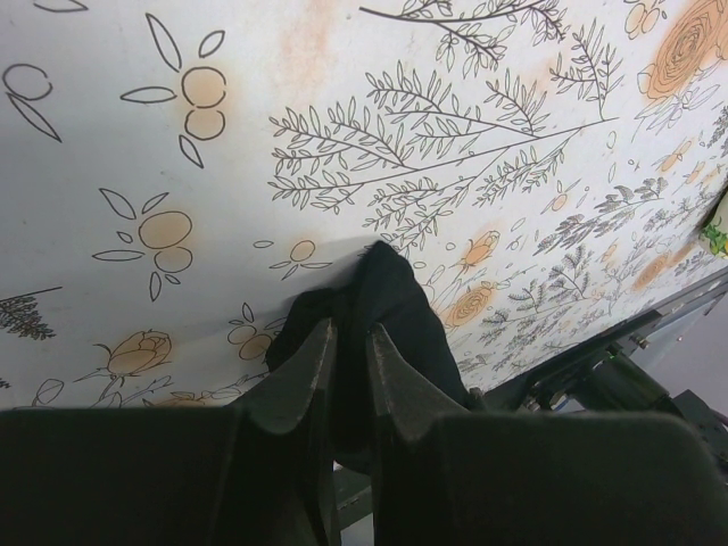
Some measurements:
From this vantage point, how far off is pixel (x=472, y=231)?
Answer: 185 mm
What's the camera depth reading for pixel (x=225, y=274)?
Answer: 131 mm
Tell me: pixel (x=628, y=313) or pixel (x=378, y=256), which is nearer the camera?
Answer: pixel (x=378, y=256)
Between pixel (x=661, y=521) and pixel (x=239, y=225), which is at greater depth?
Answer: pixel (x=239, y=225)
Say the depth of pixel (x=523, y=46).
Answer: 135 mm
